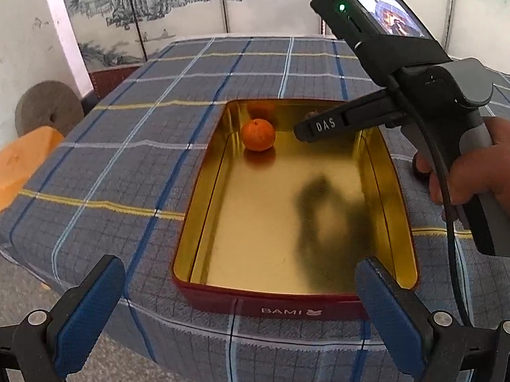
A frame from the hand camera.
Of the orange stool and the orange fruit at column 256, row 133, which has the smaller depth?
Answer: orange fruit
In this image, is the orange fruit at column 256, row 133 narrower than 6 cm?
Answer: yes
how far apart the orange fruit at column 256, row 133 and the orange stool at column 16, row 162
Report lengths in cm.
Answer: 80
